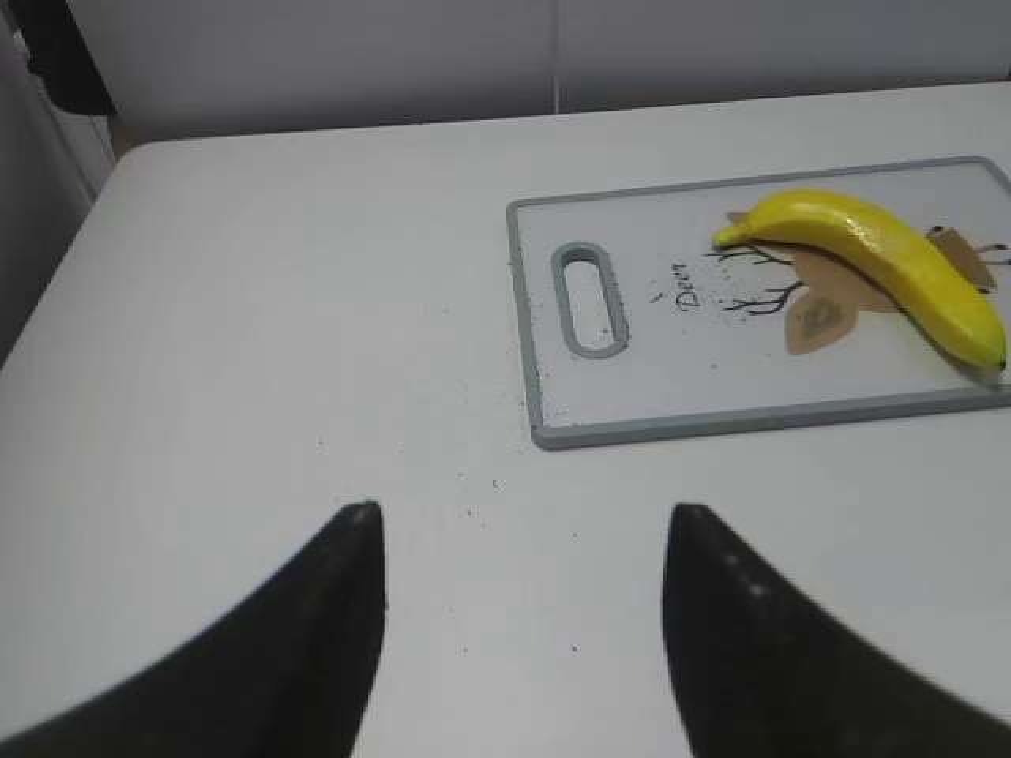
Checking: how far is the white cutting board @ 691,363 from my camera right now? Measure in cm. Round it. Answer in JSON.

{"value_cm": 47}

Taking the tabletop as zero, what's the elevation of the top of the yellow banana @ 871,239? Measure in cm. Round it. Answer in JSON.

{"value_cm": 4}

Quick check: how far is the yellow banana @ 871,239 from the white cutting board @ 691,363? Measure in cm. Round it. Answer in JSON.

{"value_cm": 14}

